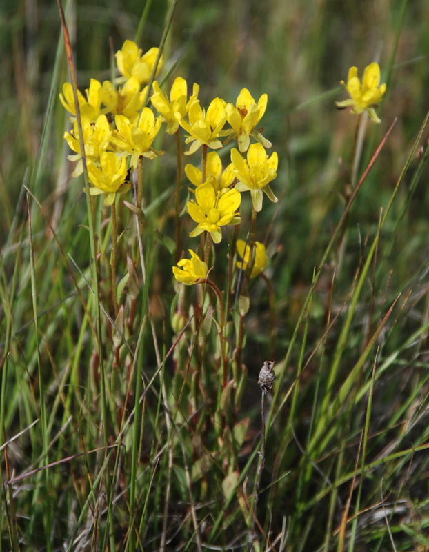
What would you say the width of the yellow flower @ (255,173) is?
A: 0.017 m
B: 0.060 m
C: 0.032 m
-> A
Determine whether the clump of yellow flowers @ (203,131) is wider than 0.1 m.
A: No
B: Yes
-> A
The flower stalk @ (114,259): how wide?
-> 0.002 m
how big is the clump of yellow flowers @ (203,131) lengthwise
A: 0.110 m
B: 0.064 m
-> A
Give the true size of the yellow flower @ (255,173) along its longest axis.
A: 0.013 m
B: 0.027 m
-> B
